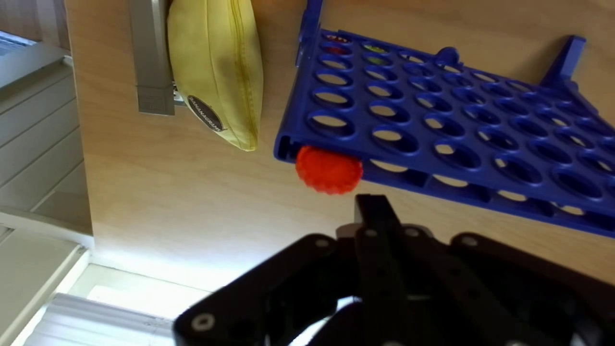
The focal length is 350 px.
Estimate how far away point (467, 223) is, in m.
0.514
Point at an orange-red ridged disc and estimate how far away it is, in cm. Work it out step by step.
Location: (329, 171)
Opposite edges: (295, 163), (359, 180)
Span in the image = √((359 - 295)² + (180 - 163)²) = 66 px
True span ≈ 3.1 cm
Distance = focal length · true span / span in the image = 350 · 3.1 / 66 = 16.4 cm
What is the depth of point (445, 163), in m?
0.176
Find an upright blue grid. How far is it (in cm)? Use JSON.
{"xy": [413, 115], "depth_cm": 20.6}
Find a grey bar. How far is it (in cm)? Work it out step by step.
Location: (154, 57)
Opposite edges: (134, 59), (167, 56)
Span in the image = √((167 - 134)² + (59 - 56)²) = 33 px
True span ≈ 3.4 cm
Distance = focal length · true span / span in the image = 350 · 3.4 / 33 = 36.1 cm
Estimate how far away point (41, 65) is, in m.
1.087
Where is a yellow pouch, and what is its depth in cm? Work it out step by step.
Location: (215, 72)
Opposite edges: (173, 78), (263, 72)
Span in the image = √((263 - 173)² + (78 - 72)²) = 90 px
True span ≈ 9.6 cm
Distance = focal length · true span / span in the image = 350 · 9.6 / 90 = 37.3 cm
